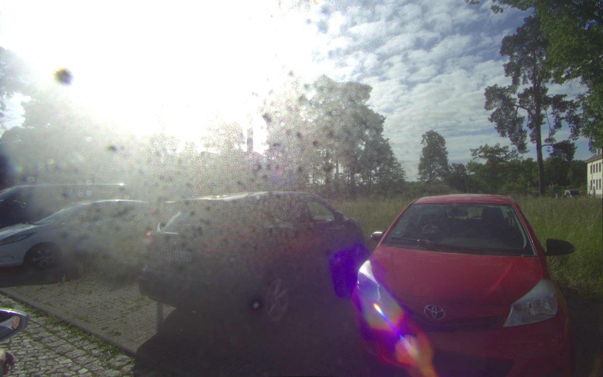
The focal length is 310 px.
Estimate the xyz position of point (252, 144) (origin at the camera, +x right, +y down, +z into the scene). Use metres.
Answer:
(-3.25, -3.11, 20.16)

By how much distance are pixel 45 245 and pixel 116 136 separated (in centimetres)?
6739

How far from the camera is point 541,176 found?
34.8 metres

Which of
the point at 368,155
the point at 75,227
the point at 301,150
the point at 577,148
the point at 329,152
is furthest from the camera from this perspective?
the point at 301,150

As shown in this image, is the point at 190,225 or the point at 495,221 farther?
the point at 495,221

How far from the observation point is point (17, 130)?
28.2 m

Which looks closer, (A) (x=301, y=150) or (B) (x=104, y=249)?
(B) (x=104, y=249)

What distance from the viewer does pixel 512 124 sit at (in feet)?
128

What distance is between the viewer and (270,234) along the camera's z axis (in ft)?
11.2

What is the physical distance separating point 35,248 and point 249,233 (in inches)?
246

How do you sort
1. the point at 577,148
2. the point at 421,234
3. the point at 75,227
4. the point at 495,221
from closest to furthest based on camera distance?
1. the point at 495,221
2. the point at 421,234
3. the point at 75,227
4. the point at 577,148

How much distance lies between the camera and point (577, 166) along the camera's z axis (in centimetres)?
3289

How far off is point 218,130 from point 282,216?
68.9m

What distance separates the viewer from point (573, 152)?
32.7 m

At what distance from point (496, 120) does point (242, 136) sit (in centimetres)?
4946

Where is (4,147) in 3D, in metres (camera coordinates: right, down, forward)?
(-25.09, -3.76, 26.05)

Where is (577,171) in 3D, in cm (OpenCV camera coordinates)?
(2936, -239, 3290)

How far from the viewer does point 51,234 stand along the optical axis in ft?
23.1

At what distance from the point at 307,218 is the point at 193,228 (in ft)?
5.54

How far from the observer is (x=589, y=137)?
2376 centimetres

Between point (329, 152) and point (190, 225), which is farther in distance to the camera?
point (329, 152)

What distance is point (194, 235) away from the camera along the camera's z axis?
3298 mm

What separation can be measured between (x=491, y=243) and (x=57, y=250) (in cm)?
861
